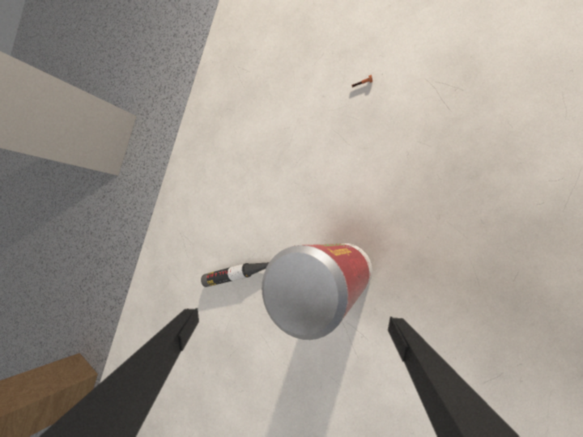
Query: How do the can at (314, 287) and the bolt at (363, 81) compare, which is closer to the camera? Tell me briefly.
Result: That's the can.
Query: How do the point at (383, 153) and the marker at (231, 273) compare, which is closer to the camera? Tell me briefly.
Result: That's the point at (383, 153).
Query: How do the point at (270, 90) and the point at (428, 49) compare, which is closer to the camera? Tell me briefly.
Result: That's the point at (428, 49).
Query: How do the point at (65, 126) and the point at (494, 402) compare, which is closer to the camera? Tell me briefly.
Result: That's the point at (494, 402).
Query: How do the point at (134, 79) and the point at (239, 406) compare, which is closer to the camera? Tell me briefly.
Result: That's the point at (239, 406).
